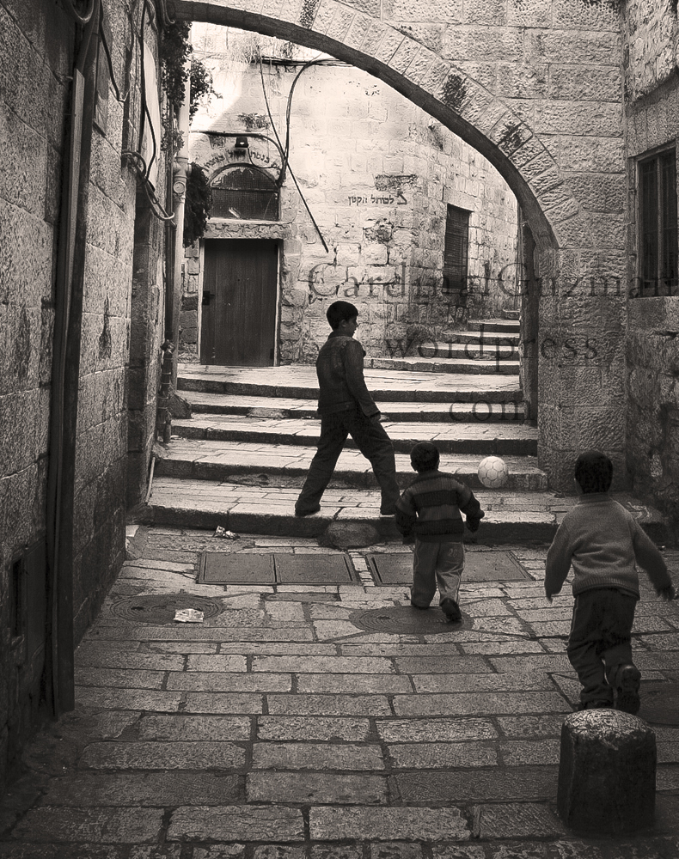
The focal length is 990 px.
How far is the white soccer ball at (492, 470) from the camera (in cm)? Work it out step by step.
Edges: (492, 456), (492, 488)
Physical size ≈ 24.3 cm
Apparent size = 488 − 456 = 32 px
Depth = focal length × physical size ÷ apparent size = 990 × 24.3 ÷ 32 = 751.8 cm
